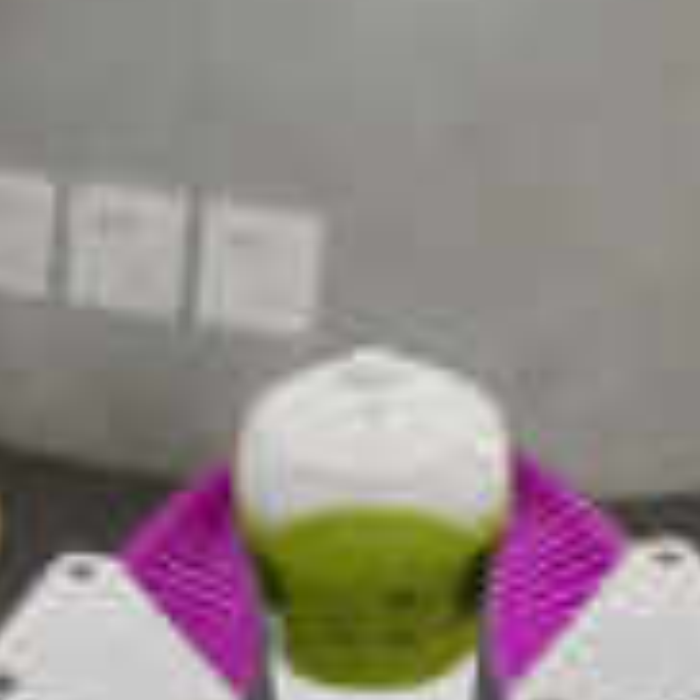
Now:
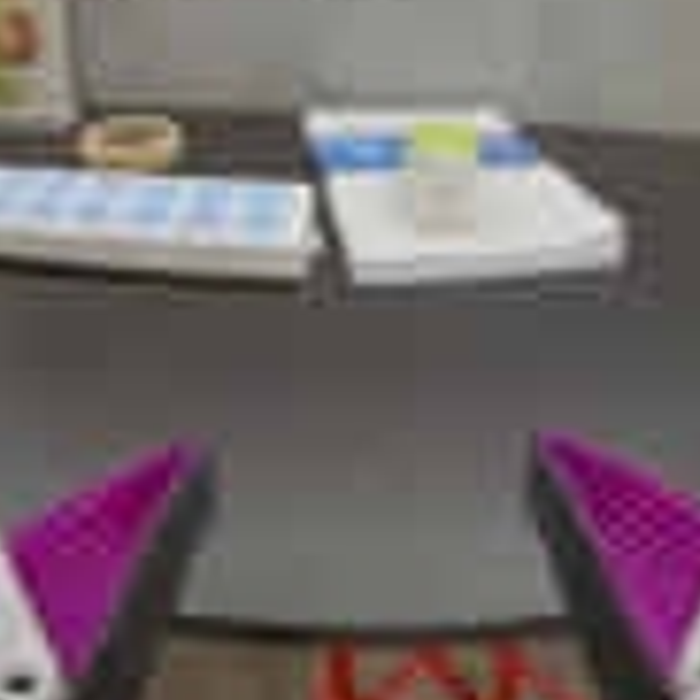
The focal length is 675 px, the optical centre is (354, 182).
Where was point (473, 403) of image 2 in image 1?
out of view
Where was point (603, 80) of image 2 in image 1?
[595, 440]
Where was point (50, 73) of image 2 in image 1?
out of view
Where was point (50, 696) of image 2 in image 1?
on the gripper
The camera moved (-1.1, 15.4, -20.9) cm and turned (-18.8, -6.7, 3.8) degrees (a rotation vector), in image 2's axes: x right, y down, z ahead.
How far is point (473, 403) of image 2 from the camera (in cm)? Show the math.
Match in image 1: out of view, so can't triangulate
Estimated depth ≈ 36.1 cm
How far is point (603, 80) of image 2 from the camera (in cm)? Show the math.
Match in image 1: (595, 440)
Lens distortion: too large to triangulate
Estimated depth ≈ 76.8 cm
